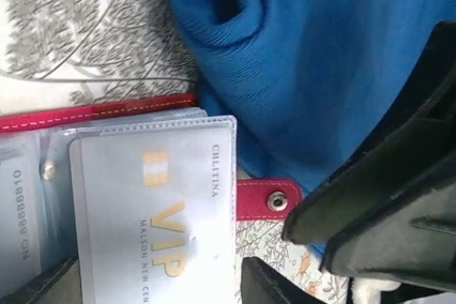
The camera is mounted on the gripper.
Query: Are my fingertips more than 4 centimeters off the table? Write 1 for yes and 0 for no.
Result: 0
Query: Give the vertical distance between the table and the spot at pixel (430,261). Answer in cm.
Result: 9.1
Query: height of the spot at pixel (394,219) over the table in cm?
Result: 8.0
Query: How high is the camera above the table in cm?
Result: 11.6
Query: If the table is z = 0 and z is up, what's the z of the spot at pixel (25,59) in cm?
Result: 0.0
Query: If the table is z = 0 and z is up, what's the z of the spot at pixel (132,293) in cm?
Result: 1.6
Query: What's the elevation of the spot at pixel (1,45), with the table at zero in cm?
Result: 0.0
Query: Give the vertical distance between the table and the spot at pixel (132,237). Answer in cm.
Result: 1.7
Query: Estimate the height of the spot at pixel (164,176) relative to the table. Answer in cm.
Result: 2.1
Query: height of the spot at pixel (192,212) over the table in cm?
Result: 2.5
